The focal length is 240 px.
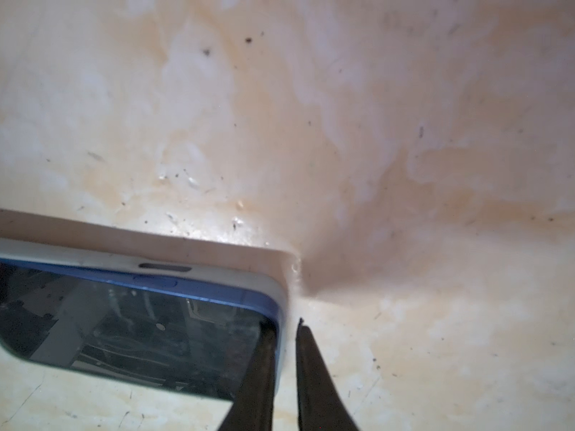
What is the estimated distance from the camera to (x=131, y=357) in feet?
0.402

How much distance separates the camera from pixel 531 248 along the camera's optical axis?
90 millimetres

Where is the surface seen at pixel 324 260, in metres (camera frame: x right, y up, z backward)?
(0.015, -0.017, -0.100)

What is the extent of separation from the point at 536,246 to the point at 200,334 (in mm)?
138

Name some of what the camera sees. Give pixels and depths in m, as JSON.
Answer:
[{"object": "phone case", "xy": [85, 255], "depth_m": 0.103}]

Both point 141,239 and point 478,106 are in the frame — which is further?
point 141,239

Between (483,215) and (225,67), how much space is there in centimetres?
10.0

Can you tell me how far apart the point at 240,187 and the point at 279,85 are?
36 millimetres

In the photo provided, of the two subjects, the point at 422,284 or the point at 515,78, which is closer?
the point at 515,78

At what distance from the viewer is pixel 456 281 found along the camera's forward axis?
0.098 m

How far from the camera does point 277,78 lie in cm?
7.5

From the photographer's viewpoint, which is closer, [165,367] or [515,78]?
[515,78]

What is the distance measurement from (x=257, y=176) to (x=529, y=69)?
8.6 cm

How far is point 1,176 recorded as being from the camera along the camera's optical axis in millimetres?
97

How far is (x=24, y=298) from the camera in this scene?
4.40 inches

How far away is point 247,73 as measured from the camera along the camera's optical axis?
75mm

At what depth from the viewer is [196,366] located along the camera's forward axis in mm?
120

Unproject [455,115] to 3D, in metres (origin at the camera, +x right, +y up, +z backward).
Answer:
(0.052, 0.029, -0.075)
